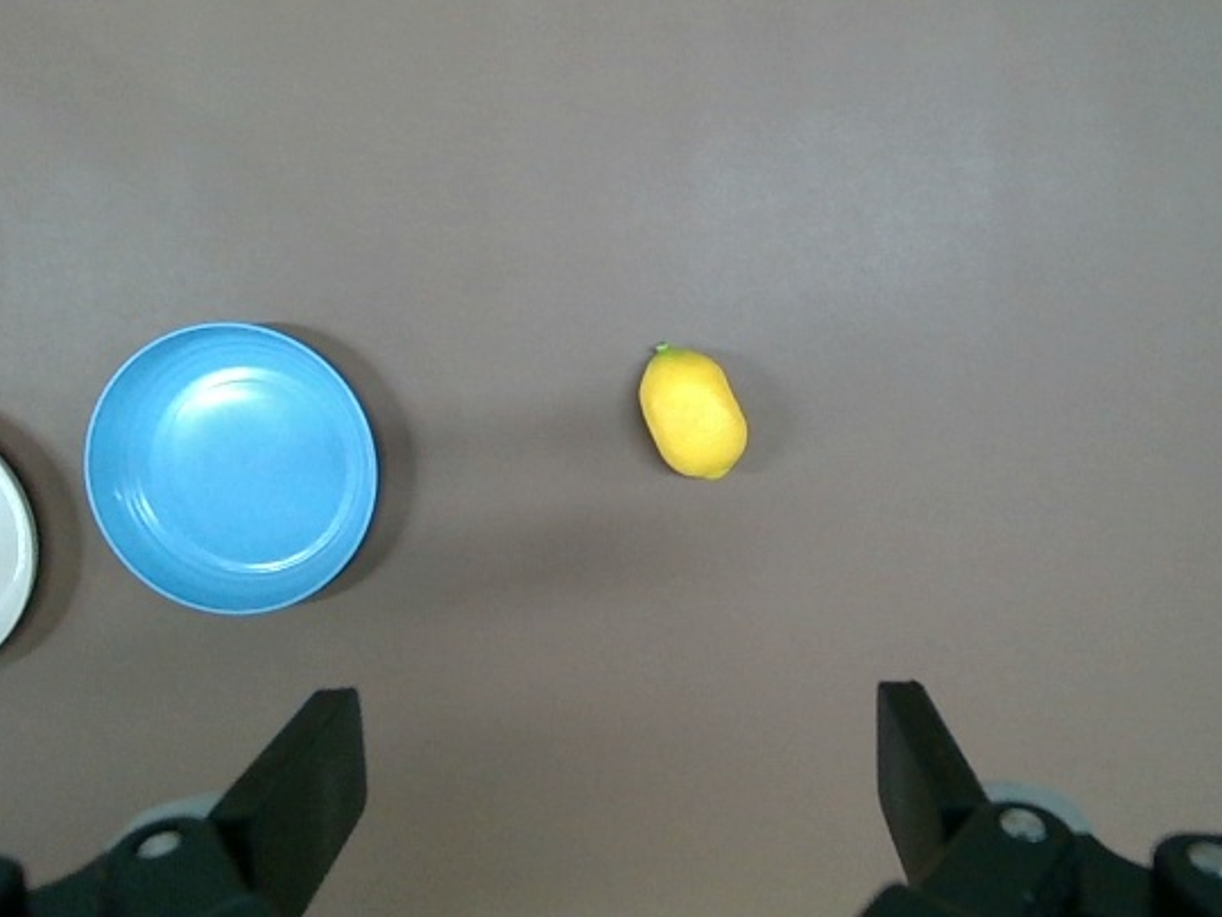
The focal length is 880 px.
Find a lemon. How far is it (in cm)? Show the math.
Pixel: (686, 397)
Edges: (661, 345), (721, 477)
Size in the image = √((721 - 661)² + (477 - 345)²) = 145 px
Real size ≈ 9.1 cm
Depth = focal length · real size / size in the image = 880 · 9.1 / 145 = 55.2 cm
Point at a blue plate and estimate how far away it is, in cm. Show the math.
Pixel: (229, 442)
Edges: (87, 468), (376, 468)
Size in the image = 376 - 87 = 289 px
Real size ≈ 19.3 cm
Depth = focal length · real size / size in the image = 880 · 19.3 / 289 = 58.8 cm
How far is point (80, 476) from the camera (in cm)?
60.8
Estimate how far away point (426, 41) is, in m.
0.58
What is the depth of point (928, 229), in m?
0.58
